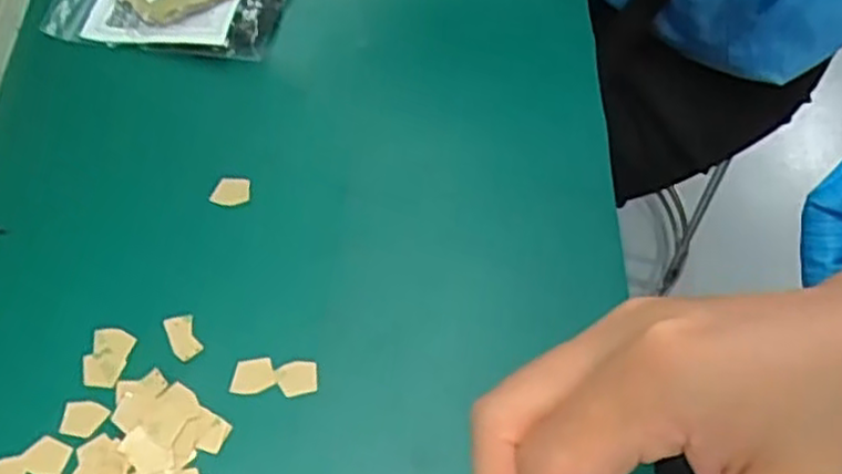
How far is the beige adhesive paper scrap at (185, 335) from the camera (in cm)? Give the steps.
Edge pixels: (172, 317), (188, 361)
Actual size: about 2.0 cm
Size in the image = sqrt((188 - 172)^2 + (361 - 317)^2) = 47 px
Focal length: about 800 px
Depth = focal length * actual size / size in the image = 800 * 2.0 / 47 = 34.0 cm
